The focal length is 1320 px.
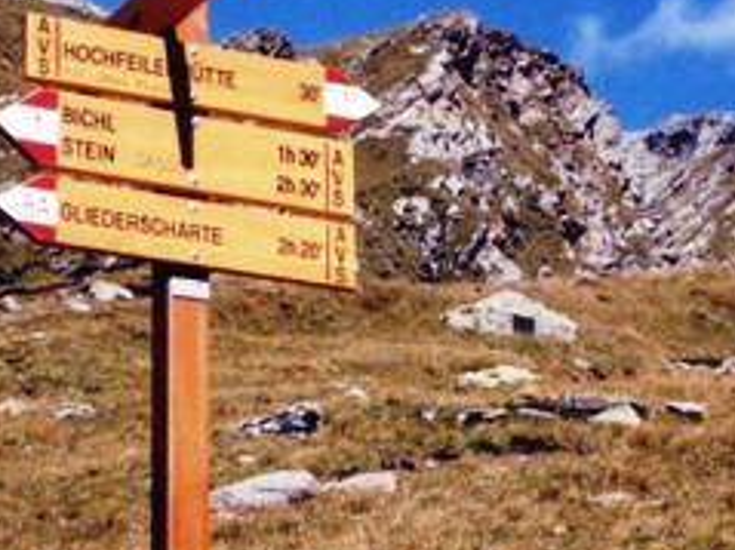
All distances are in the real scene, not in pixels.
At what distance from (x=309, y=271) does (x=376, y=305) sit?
32.6 metres

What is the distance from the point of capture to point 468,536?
1738cm

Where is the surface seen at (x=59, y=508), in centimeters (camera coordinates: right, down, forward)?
(-473, 365, 2111)

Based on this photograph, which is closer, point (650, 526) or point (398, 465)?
point (650, 526)

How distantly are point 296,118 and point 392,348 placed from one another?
2681 centimetres

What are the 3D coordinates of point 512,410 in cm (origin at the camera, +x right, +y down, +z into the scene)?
(276, 258, 2486)

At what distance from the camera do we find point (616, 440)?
72.9 feet

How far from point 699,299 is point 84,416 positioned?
2361 centimetres

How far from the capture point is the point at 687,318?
4230 cm

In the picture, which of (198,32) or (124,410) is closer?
(198,32)

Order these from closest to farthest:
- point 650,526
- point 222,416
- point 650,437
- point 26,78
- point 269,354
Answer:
point 26,78 < point 650,526 < point 650,437 < point 222,416 < point 269,354

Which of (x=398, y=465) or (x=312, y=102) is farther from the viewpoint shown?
(x=398, y=465)

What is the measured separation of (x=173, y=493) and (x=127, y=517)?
13.9 m

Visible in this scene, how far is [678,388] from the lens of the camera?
26.6 m

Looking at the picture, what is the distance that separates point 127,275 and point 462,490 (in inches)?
897

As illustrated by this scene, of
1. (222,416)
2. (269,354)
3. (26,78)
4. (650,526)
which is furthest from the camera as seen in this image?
(269,354)

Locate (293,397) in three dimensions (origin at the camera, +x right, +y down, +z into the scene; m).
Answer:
(-1.51, 2.59, 27.92)

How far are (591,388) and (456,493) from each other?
7509mm

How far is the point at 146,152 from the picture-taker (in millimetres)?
7167

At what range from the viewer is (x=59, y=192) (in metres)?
6.90

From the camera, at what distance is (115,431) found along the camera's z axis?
26.5 meters

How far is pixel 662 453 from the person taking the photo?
2130cm

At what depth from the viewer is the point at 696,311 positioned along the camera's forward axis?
4288 centimetres
